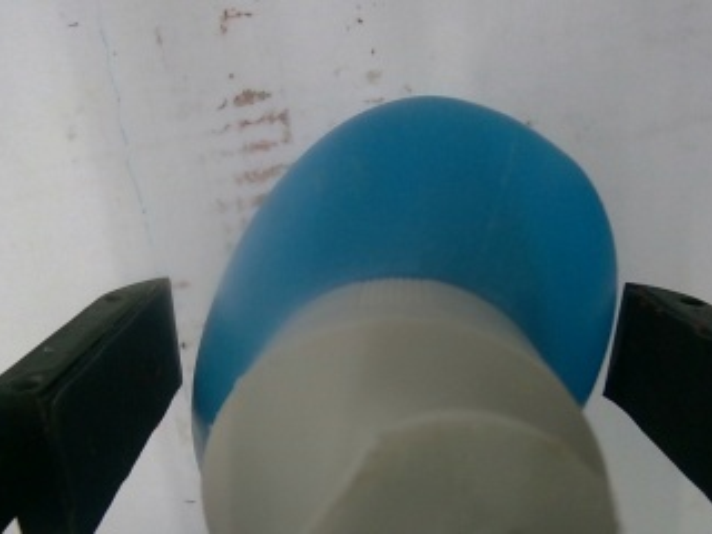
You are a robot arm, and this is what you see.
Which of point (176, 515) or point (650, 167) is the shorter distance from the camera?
Point (650, 167)
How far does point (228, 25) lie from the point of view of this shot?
Around 20.3 cm
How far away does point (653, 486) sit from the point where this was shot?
Around 24.4 cm
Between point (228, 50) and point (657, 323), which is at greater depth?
Point (228, 50)
